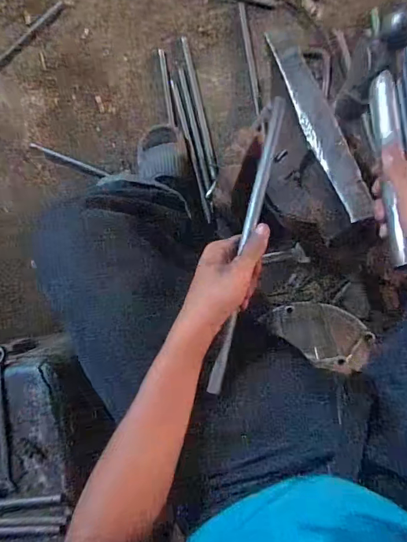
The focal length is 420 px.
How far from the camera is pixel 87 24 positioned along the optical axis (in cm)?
98.5

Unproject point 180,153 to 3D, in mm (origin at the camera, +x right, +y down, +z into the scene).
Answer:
(-51, -257, 908)

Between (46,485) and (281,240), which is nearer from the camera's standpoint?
(46,485)

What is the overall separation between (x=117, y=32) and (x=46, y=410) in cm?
85.4

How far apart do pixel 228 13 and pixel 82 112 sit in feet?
1.33

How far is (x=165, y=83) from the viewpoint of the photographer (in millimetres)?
950

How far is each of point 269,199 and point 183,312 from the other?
1.360ft

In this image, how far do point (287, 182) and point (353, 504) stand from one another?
1.743 ft

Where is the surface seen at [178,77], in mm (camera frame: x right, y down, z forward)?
(-57, -441, 948)

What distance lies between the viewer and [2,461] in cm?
60.9

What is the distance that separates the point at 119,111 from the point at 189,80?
0.589 feet

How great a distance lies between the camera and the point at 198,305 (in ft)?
1.39

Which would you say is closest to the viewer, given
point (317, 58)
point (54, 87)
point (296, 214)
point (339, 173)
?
point (339, 173)

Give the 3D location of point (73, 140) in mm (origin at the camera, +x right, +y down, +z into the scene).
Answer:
(-309, -312, 989)

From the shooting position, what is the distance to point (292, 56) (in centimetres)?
59.7

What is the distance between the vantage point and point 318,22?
36.09 inches

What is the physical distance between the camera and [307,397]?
0.49m

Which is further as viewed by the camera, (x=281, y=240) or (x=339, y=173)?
(x=281, y=240)

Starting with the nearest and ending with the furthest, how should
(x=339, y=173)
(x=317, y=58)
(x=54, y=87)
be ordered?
(x=339, y=173) < (x=317, y=58) < (x=54, y=87)

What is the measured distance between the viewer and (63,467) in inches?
23.62

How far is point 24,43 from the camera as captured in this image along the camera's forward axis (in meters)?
1.01

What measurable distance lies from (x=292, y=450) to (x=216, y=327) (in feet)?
0.54

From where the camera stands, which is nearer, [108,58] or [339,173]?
[339,173]
